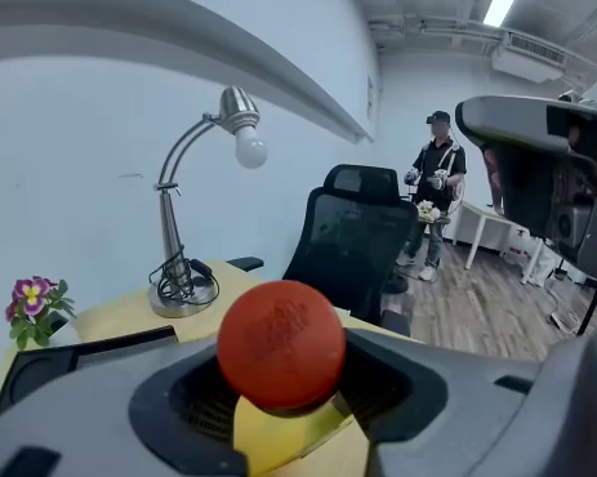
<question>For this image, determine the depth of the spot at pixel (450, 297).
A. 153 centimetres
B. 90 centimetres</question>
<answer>A</answer>
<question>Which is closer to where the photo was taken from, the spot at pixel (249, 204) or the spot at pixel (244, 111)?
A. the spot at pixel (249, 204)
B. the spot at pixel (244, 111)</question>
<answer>B</answer>
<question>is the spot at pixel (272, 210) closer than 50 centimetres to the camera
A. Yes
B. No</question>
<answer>B</answer>
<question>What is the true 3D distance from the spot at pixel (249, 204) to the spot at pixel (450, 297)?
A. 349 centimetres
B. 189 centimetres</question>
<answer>B</answer>
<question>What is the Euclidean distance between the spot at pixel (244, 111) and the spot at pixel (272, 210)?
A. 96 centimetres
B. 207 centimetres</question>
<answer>A</answer>
